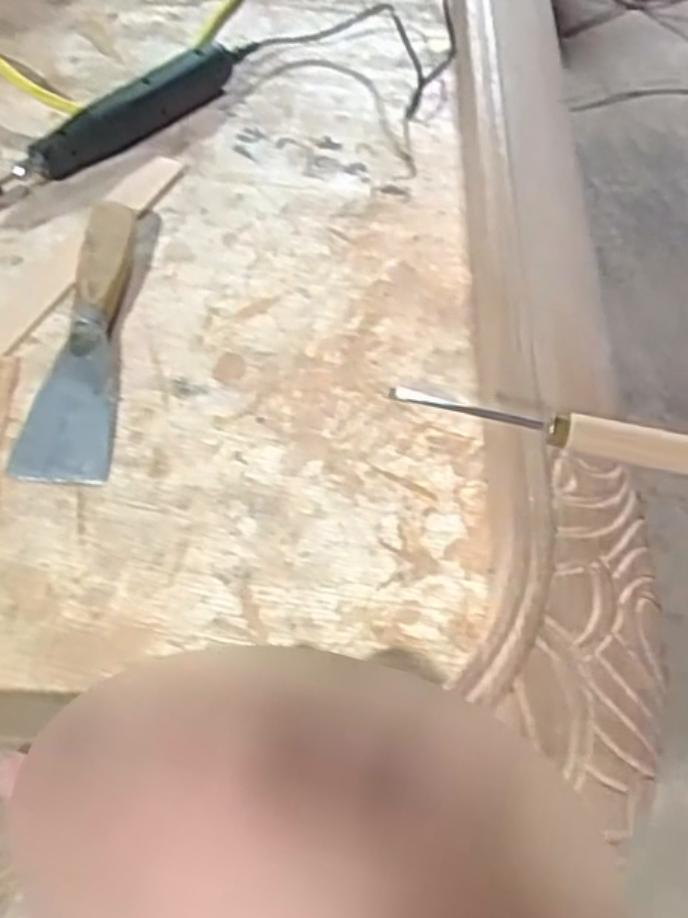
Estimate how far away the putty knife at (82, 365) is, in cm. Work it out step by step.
Edges: (130, 207), (36, 481)
True size across the line of sight: about 14.4 cm
Size in the image = sqrt((130 - 36)^2 + (481 - 207)^2) = 290 px
Focal length: about 870 px
Depth = focal length * true size / size in the image = 870 * 14.4 / 290 = 43.2 cm
